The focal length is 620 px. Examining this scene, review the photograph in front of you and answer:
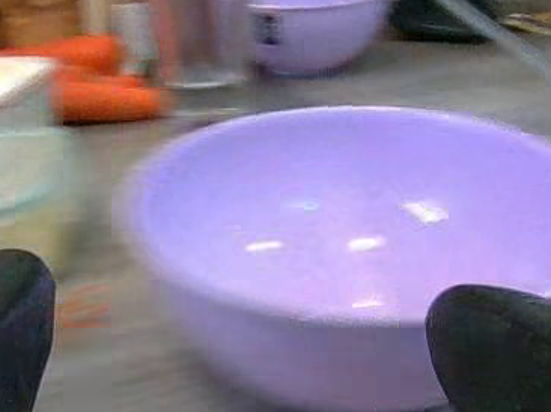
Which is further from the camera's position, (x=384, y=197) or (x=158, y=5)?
(x=158, y=5)

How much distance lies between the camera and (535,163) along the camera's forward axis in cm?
21.7

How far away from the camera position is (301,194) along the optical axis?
24.5 cm

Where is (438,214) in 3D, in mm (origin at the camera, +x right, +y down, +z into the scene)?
(61, 4, 237)

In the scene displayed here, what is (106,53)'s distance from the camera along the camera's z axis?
1.736 feet

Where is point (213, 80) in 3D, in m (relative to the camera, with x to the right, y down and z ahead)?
(-0.044, -0.086, 0.427)

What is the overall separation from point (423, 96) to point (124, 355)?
0.340 metres

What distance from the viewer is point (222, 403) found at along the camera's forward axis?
197 mm

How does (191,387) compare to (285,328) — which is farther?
(191,387)

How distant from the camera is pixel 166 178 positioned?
0.214m

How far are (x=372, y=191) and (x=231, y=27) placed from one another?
20.8 cm

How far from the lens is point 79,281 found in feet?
0.855

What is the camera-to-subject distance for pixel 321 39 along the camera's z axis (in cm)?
51.0

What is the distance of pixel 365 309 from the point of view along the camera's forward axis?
22.3cm

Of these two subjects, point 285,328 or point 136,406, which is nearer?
point 285,328

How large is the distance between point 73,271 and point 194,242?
0.087 m
